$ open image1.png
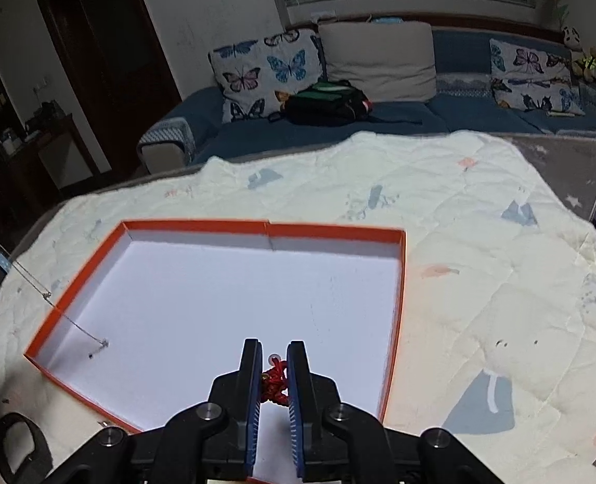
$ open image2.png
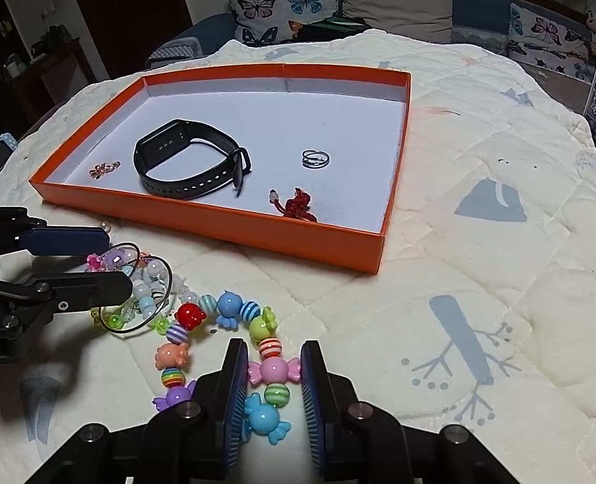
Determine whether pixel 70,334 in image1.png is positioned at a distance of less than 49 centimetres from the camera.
Yep.
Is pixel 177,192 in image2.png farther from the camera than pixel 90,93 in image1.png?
Nope.
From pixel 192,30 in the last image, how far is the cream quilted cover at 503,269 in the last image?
About 172.0 centimetres.
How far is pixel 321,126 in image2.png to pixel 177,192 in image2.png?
About 12.0 centimetres.
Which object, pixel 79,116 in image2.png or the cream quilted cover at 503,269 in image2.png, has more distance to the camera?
Pixel 79,116 in image2.png.
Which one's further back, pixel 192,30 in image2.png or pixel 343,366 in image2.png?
Pixel 192,30 in image2.png.
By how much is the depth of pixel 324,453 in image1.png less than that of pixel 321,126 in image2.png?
17.5 centimetres.
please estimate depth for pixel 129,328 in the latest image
About 14.4 centimetres.
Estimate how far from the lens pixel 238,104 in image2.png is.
About 28.0 centimetres.
